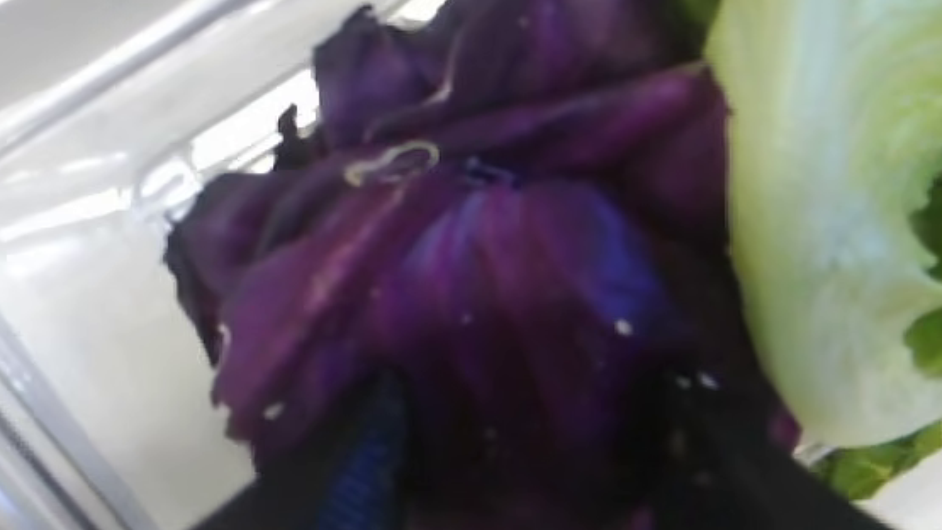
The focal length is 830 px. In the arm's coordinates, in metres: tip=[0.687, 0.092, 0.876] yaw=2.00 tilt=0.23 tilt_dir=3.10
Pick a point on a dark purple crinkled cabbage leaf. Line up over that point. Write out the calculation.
Dark purple crinkled cabbage leaf: pixel (491, 316)
Spot straight below the gripper: (532, 435)
Gap right in the image ≈ -0.007 m
Gap up in the image ≈ 0.022 m
Image right, in the arm's axes = (cos(yaw), sin(yaw)) = (cos(2.00), sin(2.00)) = (-0.416, 0.909)
Image up, in the arm's axes = (-sin(yaw), cos(yaw)) = (-0.909, -0.416)
Move = gap right × image right + gap up × image up = -0.007 × (-0.416, 0.909) + 0.022 × (-0.909, -0.416) = (-0.017, -0.016) m
Goal = tip + move = (0.687, 0.092) + (-0.017, -0.016) = (0.670, 0.076) m
Distance to move = √((-0.017)² + (-0.016)²) = 0.023 m
Lined up before the move (within 0.02 m)? 0.023 ≥ 0.02, so no
